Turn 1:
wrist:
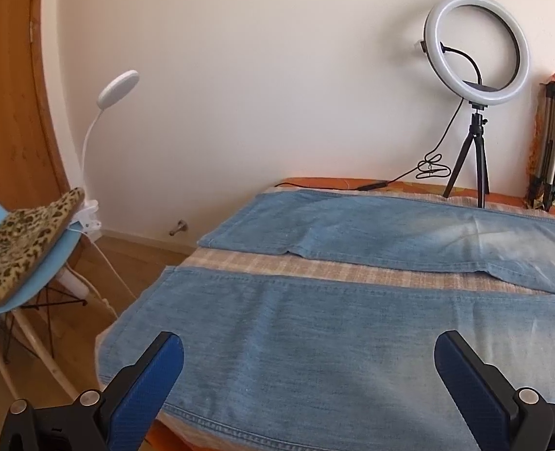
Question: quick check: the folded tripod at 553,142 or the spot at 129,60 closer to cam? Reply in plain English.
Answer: Weighing the folded tripod at 553,142 against the spot at 129,60 for camera distance, the nearer is the folded tripod at 553,142.

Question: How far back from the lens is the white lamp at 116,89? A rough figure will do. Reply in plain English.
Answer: The range from the camera to the white lamp at 116,89 is 0.45 meters.

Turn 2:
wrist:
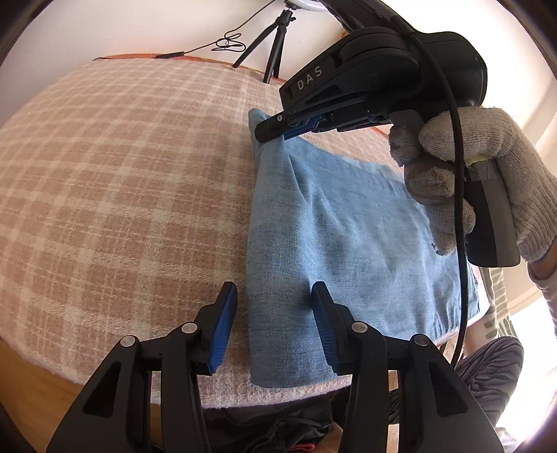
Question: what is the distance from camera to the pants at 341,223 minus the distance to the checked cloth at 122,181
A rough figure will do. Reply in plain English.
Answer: Measured from the camera, the pants at 341,223 sits behind the checked cloth at 122,181 by 0.06 meters.

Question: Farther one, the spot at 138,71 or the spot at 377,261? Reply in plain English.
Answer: Given the spot at 138,71 and the spot at 377,261, the farther one from the lens is the spot at 138,71.

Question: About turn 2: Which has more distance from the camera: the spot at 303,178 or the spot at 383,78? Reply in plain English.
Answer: As for the spot at 383,78 and the spot at 303,178, the farther away is the spot at 303,178.

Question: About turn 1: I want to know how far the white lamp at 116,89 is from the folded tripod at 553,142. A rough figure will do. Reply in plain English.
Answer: Measured point to point, the white lamp at 116,89 and the folded tripod at 553,142 are 0.88 meters apart.

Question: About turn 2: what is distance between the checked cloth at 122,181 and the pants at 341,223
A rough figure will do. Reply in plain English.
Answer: The segment joining the checked cloth at 122,181 and the pants at 341,223 has a length of 0.19 meters.

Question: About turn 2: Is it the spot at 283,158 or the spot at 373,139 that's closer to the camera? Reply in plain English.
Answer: For the spot at 283,158 versus the spot at 373,139, closer to the camera is the spot at 283,158.

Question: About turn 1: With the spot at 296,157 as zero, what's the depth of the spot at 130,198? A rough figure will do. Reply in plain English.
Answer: From the viewpoint, the spot at 130,198 is farther than the spot at 296,157 by approximately 0.45 meters.

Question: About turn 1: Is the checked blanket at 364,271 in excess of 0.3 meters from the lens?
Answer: Yes

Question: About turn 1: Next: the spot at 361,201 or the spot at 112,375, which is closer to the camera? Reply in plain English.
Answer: Of the spot at 361,201 and the spot at 112,375, the camera is closer to the spot at 112,375.

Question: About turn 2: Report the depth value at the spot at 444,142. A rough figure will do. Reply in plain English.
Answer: The depth of the spot at 444,142 is 0.07 meters.

